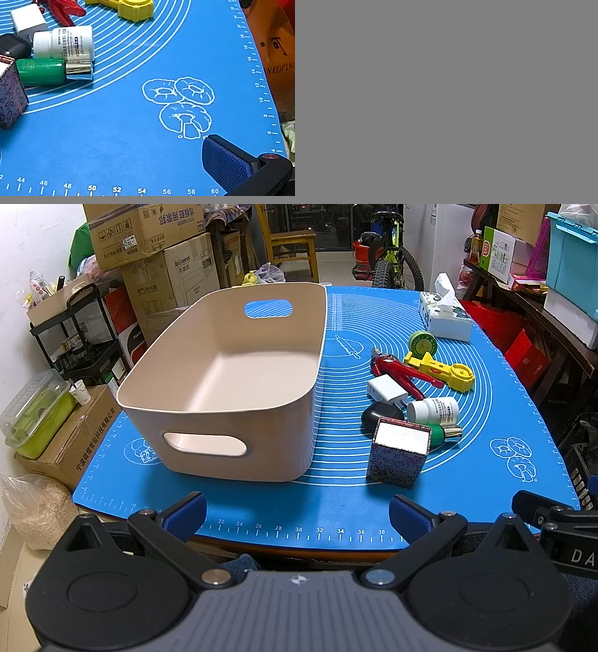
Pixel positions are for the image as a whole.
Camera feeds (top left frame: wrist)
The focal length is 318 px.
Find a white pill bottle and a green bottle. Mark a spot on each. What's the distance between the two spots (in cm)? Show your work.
White pill bottle: pixel (66, 41), depth ≈ 30.5 cm
Green bottle: pixel (48, 70), depth ≈ 29.7 cm
Offset in the image plane ≈ 3.2 cm
Depth offset = 30.5 − 29.7 = 0.8 cm
Distance = √(offset in the image plane² + depth offset²) = √(3.2² + 0.8²) = 3.3 cm
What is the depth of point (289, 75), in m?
0.690
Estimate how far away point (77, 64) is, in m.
0.301
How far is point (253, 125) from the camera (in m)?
0.269
